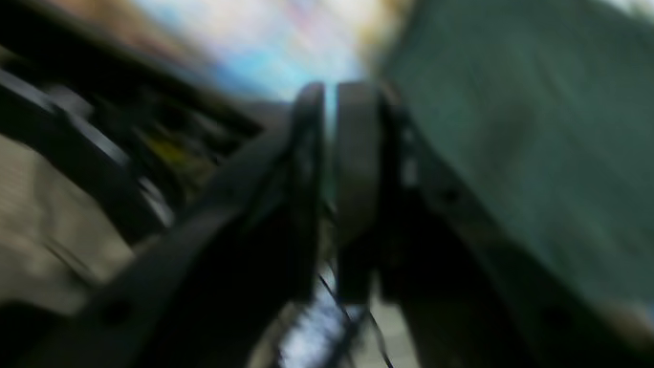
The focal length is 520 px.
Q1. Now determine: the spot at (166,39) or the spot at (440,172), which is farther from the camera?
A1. spot at (166,39)

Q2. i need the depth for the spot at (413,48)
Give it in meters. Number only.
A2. 0.141

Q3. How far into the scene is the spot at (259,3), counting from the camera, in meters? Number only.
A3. 0.137

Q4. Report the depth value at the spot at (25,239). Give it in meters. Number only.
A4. 0.836

